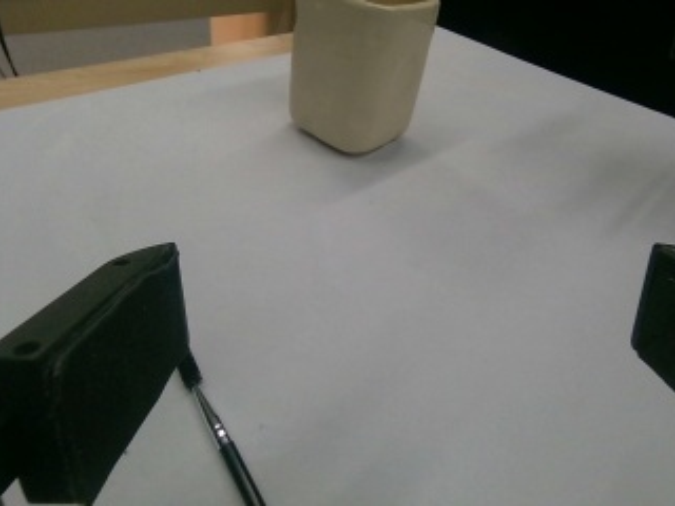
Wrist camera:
What distance is the point at (235,249) from the camera at? I need it in m. Format: JSON
Answer: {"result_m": 0.26}
Say whether the point at (157,70) sits closer to the lens than the point at (325,89) does. Format: JSON
Answer: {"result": false}
What's the depth to the point at (91,388)? I need it in m. Format: JSON
Answer: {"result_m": 0.07}
